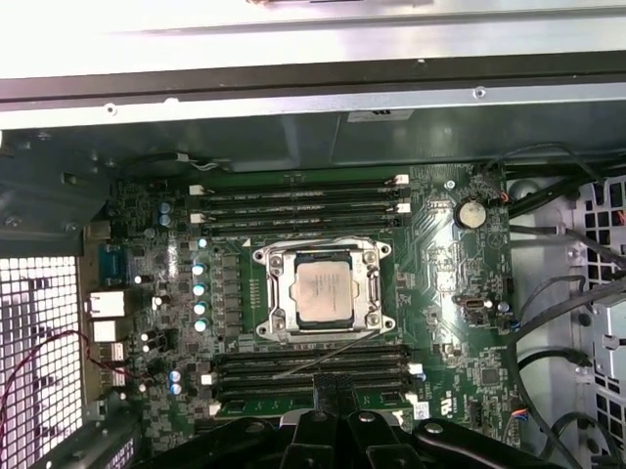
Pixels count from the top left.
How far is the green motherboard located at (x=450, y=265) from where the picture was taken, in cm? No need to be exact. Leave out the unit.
29
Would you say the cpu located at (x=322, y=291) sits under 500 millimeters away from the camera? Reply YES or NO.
YES
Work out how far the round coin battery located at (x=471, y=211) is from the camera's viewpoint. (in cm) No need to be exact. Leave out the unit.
29
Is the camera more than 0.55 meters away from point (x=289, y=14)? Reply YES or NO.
NO
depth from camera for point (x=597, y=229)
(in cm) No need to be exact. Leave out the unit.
29
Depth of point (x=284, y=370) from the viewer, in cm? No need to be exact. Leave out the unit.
29
